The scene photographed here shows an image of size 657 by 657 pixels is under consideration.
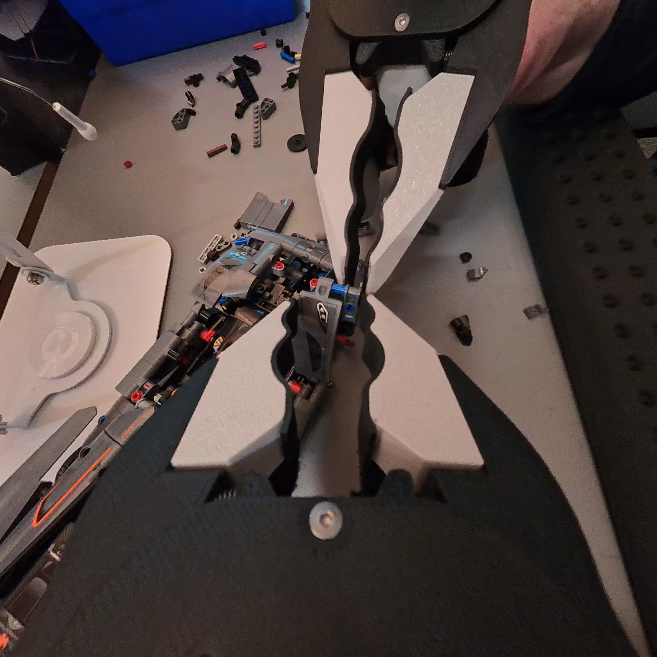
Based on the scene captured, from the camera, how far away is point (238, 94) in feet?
1.116

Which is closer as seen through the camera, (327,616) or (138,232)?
(327,616)

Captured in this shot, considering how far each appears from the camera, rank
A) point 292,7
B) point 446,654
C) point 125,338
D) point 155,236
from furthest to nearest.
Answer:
point 292,7 > point 155,236 > point 125,338 > point 446,654

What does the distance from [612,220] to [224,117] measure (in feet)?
1.313

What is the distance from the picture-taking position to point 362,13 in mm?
112

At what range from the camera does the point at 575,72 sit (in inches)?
7.51

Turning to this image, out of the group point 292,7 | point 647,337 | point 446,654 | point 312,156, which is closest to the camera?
point 446,654

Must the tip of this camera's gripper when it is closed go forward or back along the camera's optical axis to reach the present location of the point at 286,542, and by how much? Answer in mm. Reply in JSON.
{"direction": "back", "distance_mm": 105}

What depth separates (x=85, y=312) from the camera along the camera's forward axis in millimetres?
256

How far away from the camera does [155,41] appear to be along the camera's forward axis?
1.218 ft

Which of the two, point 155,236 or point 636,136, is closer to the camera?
point 155,236

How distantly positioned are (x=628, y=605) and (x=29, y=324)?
495 millimetres

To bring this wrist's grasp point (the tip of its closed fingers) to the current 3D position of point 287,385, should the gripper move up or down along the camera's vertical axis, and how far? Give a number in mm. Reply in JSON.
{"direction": "down", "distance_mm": 32}

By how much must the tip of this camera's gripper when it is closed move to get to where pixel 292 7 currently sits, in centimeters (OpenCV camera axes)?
(-4.7, -40.2, 20.6)

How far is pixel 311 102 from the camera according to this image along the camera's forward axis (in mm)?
131

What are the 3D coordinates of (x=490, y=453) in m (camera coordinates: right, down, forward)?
(0.038, 0.029, 0.064)

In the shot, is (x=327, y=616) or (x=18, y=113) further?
(x=18, y=113)

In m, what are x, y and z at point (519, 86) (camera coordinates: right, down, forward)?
(0.113, -0.143, 0.163)

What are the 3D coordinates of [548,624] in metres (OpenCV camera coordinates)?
(0.031, 0.041, 0.038)

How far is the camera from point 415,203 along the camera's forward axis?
0.412 ft

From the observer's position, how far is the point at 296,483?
7.74 inches

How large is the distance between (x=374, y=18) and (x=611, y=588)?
0.314 metres

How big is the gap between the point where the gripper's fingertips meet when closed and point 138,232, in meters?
0.258

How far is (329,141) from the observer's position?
5.20 inches

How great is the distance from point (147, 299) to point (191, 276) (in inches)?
1.76

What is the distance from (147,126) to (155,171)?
0.080m

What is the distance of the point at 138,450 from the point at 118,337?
23.5 centimetres
